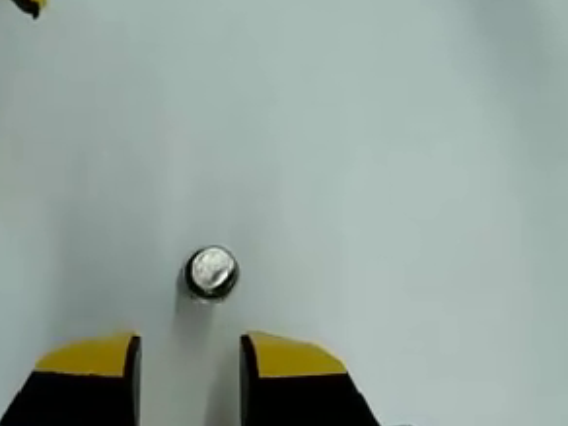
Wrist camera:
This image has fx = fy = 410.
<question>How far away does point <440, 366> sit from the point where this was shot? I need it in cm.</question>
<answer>Approximately 17.4 centimetres</answer>
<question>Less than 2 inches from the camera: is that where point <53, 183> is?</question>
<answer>No</answer>
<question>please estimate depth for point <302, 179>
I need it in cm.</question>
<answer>Approximately 17.6 centimetres</answer>
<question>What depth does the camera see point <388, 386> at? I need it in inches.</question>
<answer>Approximately 6.5 inches</answer>
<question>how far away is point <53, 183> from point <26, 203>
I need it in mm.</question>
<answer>Approximately 14 millimetres</answer>
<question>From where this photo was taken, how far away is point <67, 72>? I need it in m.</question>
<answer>Approximately 0.159 metres</answer>
